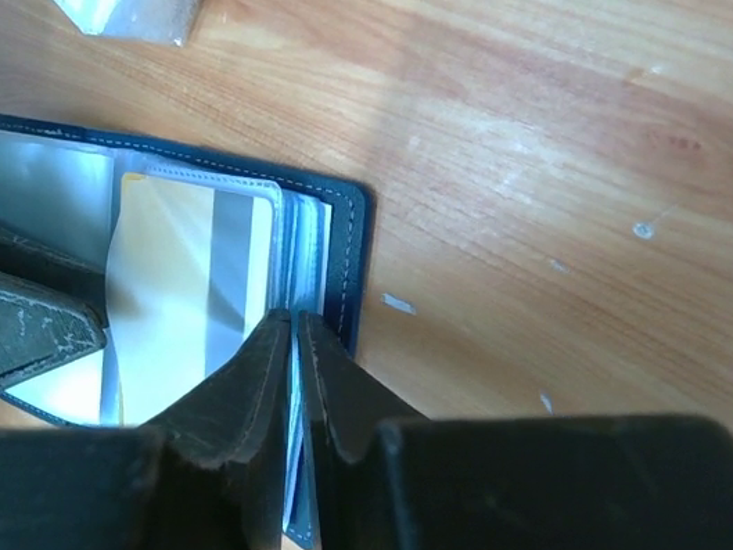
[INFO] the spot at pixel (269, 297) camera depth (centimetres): 14.8
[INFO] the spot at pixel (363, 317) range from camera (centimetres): 14.7
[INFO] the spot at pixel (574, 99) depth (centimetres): 11.0
